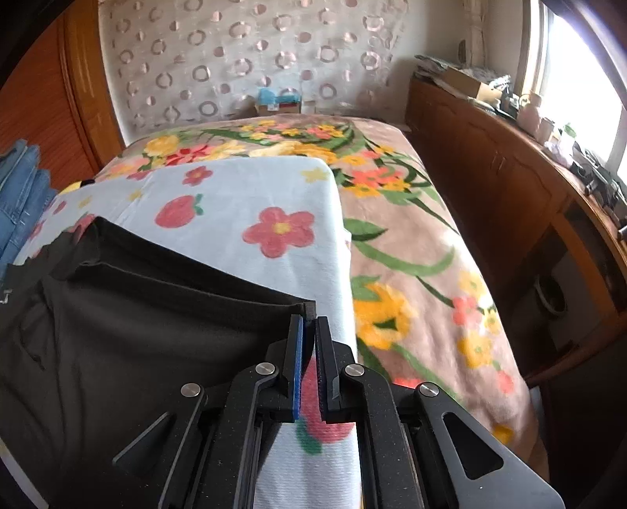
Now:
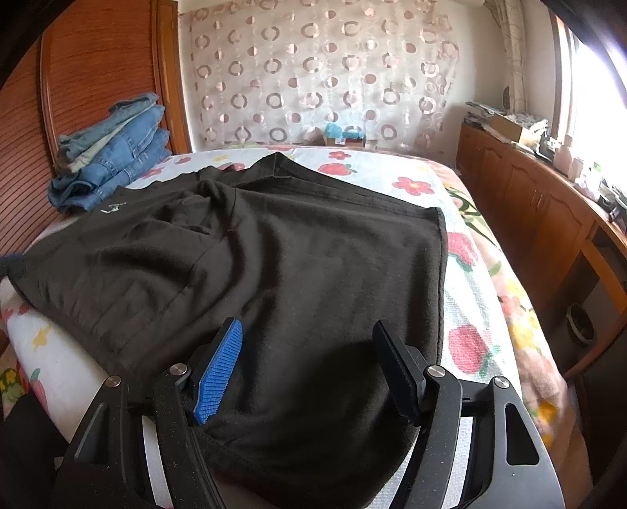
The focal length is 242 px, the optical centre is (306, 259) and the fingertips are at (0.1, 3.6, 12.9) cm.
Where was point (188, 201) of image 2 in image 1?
[31, 317]
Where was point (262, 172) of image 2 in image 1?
[88, 249]
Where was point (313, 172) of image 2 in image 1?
[137, 240]
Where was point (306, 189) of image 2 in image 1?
[120, 281]
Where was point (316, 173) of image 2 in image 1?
[140, 241]
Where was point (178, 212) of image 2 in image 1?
[27, 332]
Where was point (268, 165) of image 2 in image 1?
[93, 236]
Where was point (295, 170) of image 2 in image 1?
[121, 237]
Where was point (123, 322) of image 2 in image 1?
out of view
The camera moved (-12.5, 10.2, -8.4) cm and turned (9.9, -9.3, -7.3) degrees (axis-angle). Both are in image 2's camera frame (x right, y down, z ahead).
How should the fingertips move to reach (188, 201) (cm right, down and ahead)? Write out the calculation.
In image 1: (31, 317)
Lens distortion: too large to triangulate
Depth ≈ 21.7 cm
Right of the camera ≈ -11.9 cm
Down from the camera ≈ -5.8 cm
From the fingertips = (right, down, depth) - fingertips = (-11.9, -5.8, 21.7) - (0.1, 3.6, 12.9) = (-12.0, -9.4, 8.8) cm
If I closed now, would that point be between the fingertips? no
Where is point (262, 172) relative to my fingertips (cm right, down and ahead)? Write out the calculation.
In image 1: (88, 249)
Lens distortion: too large to triangulate
Depth ≈ 27.0 cm
Right of the camera ≈ -5.2 cm
Down from the camera ≈ -10.3 cm
From the fingertips = (right, down, depth) - fingertips = (-5.2, -10.3, 27.0) - (0.1, 3.6, 12.9) = (-5.3, -13.9, 14.1) cm
If I closed now, would that point be between the fingertips? no
